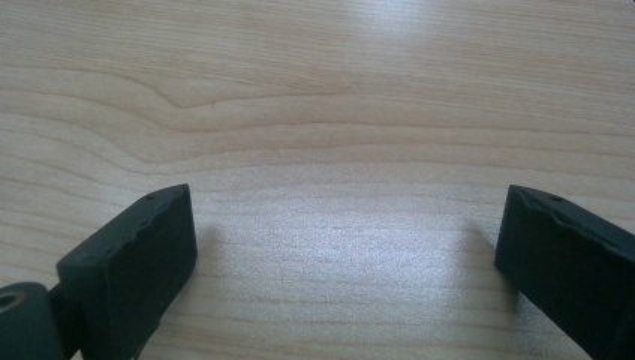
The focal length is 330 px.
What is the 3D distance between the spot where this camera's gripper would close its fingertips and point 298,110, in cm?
4.0

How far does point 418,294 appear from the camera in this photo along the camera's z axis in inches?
3.72

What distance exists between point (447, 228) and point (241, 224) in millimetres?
66

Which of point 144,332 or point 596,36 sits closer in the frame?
point 144,332

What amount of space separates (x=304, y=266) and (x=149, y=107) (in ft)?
0.281

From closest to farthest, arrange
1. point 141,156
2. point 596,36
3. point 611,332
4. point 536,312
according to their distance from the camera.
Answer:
point 611,332 → point 536,312 → point 141,156 → point 596,36

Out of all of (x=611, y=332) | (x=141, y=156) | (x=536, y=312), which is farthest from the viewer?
(x=141, y=156)

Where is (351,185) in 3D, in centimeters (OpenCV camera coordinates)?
(1.2, 0.1, 11.0)

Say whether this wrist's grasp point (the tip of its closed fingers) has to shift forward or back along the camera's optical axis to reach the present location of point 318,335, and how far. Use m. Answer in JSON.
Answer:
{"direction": "back", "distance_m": 0.022}

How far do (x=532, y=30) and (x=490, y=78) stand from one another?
3.8cm

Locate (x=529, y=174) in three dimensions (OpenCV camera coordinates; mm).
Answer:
(74, -2, 112)

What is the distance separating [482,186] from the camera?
4.32 inches

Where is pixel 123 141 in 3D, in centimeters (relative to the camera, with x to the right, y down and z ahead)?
(-7.0, -1.4, 11.8)

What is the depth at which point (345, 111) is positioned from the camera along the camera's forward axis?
0.406 feet

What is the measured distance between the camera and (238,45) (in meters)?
0.139

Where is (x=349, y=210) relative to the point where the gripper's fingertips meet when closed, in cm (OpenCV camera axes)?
(0.2, 0.1, -0.6)

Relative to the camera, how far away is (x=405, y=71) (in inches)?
5.23

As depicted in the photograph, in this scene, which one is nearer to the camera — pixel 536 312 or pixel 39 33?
pixel 536 312

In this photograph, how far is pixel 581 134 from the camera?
11.9 cm

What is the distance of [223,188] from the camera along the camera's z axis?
11.0cm

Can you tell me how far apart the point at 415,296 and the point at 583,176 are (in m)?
0.075

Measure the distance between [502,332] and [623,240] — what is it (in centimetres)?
4.3

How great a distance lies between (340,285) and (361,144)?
0.050 m

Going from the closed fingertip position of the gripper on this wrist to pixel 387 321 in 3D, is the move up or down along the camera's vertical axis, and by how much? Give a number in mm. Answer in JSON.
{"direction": "down", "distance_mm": 31}

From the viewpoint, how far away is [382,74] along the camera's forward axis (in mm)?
132

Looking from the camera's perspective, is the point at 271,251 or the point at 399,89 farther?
the point at 399,89

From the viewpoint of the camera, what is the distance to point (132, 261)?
63 millimetres
